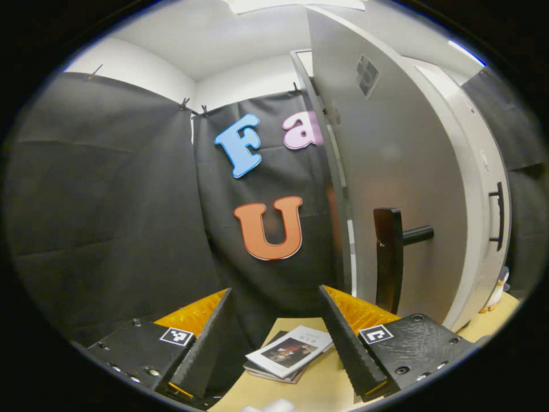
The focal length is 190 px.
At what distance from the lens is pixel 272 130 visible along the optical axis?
82.9cm

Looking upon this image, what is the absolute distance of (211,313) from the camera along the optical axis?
9.9cm

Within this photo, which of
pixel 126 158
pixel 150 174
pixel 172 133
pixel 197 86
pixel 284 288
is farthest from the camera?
pixel 197 86

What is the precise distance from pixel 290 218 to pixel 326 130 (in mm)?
568

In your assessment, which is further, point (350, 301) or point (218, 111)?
point (218, 111)

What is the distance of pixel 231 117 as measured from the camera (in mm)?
861

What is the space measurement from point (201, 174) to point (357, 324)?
0.91 m

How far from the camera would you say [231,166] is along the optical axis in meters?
0.88

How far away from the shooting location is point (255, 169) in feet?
2.79

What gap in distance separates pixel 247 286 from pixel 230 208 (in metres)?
0.46

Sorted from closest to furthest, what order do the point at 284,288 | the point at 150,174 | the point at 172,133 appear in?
the point at 150,174 < the point at 172,133 < the point at 284,288

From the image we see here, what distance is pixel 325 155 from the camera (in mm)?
317

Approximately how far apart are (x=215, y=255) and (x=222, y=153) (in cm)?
59.6

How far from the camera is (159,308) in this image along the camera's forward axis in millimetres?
479

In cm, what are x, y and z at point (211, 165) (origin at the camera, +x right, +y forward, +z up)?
(-31.7, 86.6, 23.5)

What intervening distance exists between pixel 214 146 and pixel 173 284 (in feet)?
2.52

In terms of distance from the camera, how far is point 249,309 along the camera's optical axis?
83.9 cm

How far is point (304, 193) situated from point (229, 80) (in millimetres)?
1387

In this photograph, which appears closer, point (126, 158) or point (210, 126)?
point (126, 158)

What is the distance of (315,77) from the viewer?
0.992 feet

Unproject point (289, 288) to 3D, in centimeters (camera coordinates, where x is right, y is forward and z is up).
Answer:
(7.1, 81.6, -45.8)

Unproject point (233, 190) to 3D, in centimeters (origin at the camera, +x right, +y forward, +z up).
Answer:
(-19.9, 87.3, 8.7)

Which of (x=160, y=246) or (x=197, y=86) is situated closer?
(x=160, y=246)
